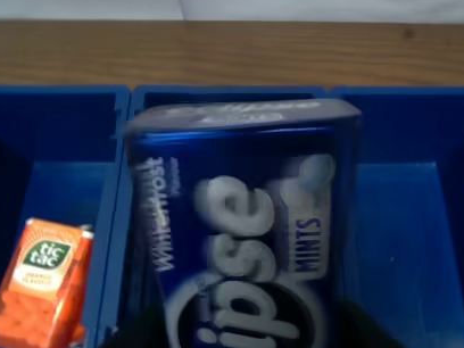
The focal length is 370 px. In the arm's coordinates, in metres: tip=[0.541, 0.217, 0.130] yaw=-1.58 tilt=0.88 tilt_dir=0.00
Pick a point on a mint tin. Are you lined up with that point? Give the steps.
Mint tin: pixel (238, 237)
Where the gripper would land if lowered straight down: (260, 297)
Offset right in the picture ≈ -0.004 m
Offset up in the picture ≈ 0.008 m
Picture right, in the arm's axes = (cos(yaw), sin(yaw)) = (cos(-1.58), sin(-1.58)) = (-0.009, -1.000)
Picture up, in the arm's axes = (-sin(yaw), cos(yaw)) = (1.000, -0.009)
Move = offset right × picture right + offset up × picture up = -0.004 × (-0.009, -1.000) + 0.008 × (1.000, -0.009) = (0.008, 0.004) m
New position = tip + move = (0.541, 0.217) + (0.008, 0.004) = (0.549, 0.221) m
Distance to move = √(0.008² + 0.004²) = 0.009 m
Lined up (within 0.02 m)? 0.009 < 0.02, so yes
